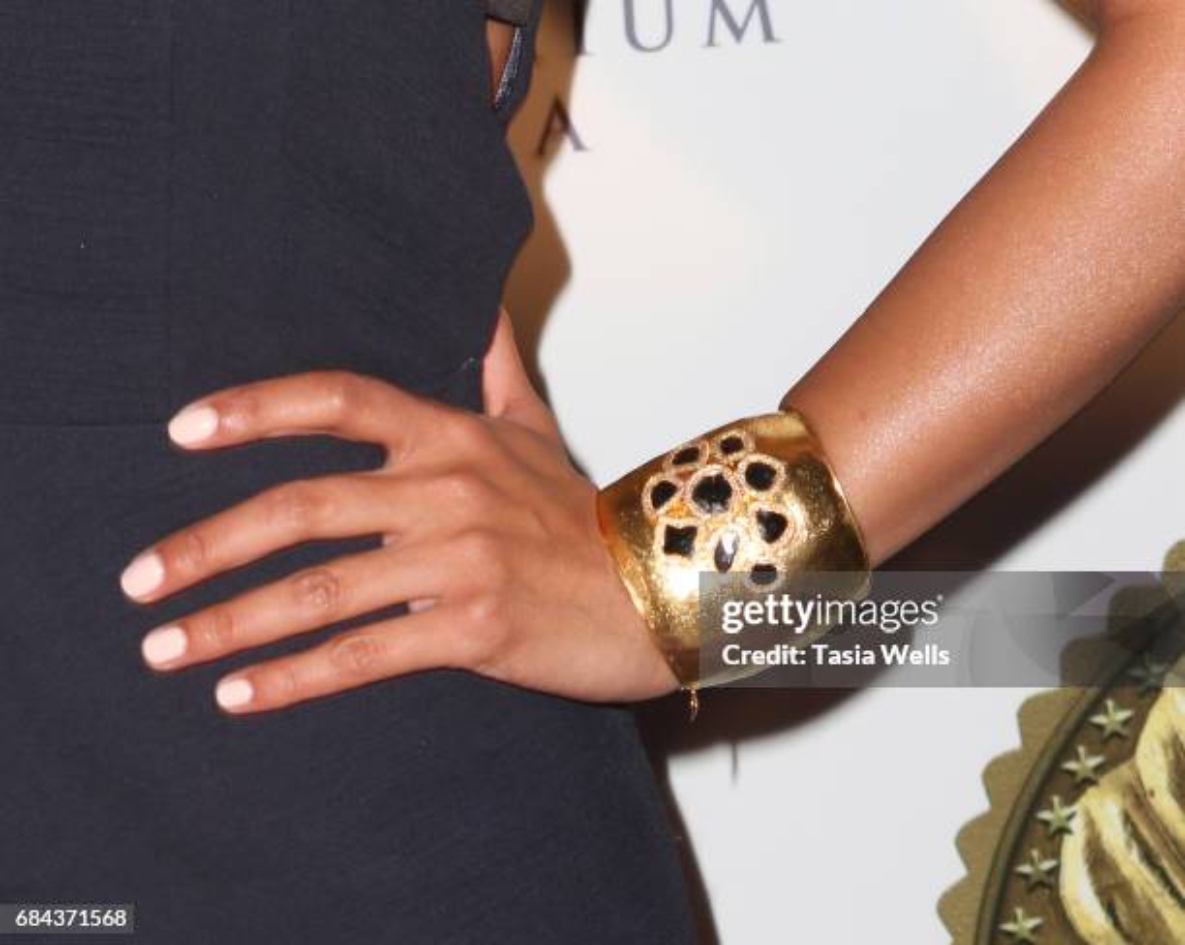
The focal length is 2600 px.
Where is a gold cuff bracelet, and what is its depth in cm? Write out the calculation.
Position in the image: (729, 533)
Edges: (632, 597), (829, 465)
Size in the image = sqrt((829 - 632)^2 + (597 - 465)^2) = 237 px
Actual size: about 7.0 cm
Depth = focal length * actual size / size in the image = 2600 * 7.0 / 237 = 76.8 cm
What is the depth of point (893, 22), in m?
1.129
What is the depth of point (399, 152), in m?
0.721
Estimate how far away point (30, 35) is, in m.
0.666
